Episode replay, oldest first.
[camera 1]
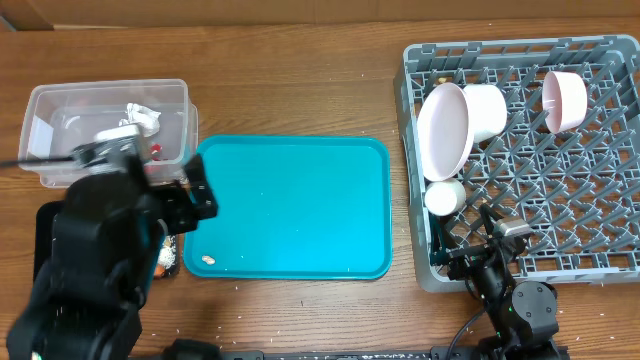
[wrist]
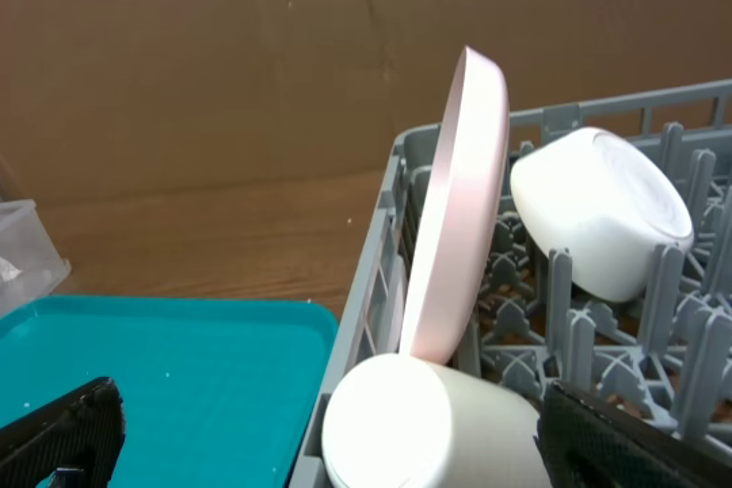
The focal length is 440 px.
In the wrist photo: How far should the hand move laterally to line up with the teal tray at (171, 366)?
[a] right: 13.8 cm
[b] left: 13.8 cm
b
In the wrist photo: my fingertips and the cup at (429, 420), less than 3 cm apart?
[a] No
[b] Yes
a
